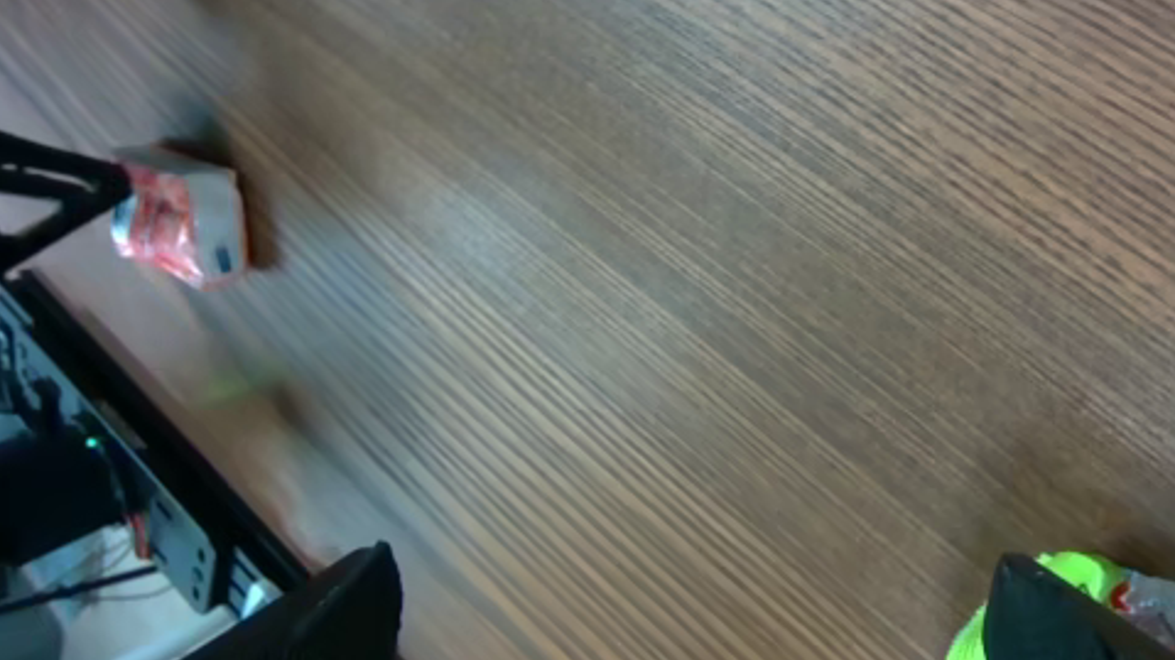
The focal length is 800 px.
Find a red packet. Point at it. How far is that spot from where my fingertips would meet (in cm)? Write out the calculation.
Where the fingertips would meet: pixel (690, 591), depth ≈ 9.5 cm
Red packet: pixel (180, 226), depth ≈ 34.0 cm
Forward = object depth − fingertip depth = 34.0 − 9.5 = 24.5 cm
Right of the fingertips ≈ -22.0 cm
Down from the fingertips ≈ -6.6 cm
Total distance = √(forward² + right² + down²) = √(24.5² + (-22.0)² + (-6.6)²) = 33.6 cm
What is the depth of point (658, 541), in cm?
28.2
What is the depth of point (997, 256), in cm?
19.7
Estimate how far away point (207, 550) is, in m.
0.410
